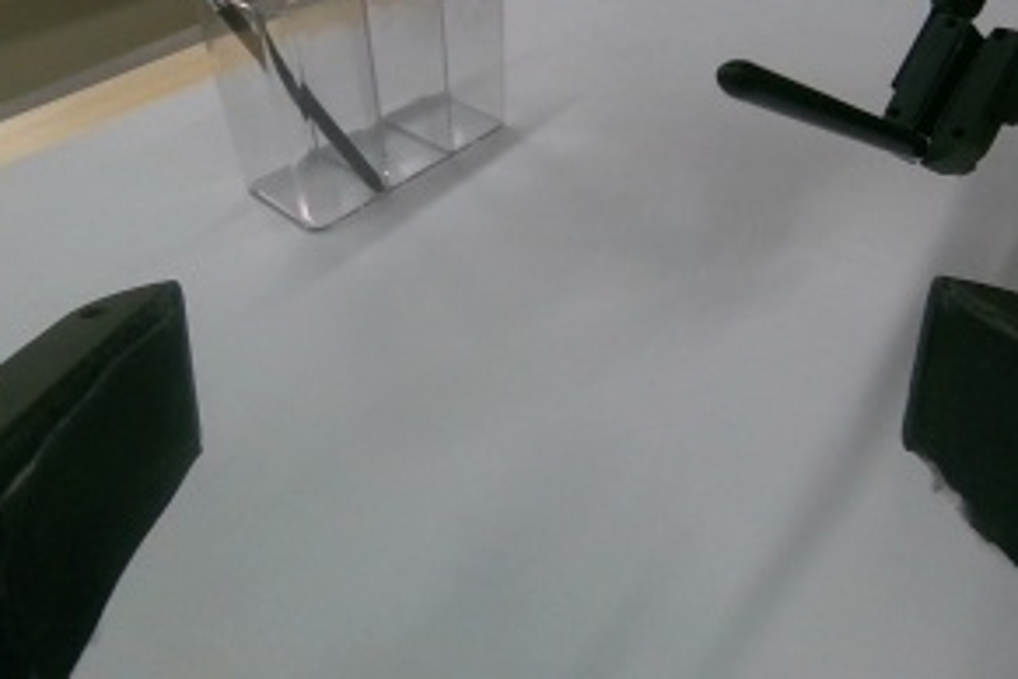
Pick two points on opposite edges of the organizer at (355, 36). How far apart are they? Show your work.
Physical span: about 13.1 cm
Edge pixels: (227, 112), (500, 25)
Span in the image = sqrt((500 - 227)^2 + (112 - 25)^2) = 287 px
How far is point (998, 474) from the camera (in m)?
0.078
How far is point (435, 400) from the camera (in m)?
0.257
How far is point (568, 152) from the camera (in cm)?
37.5
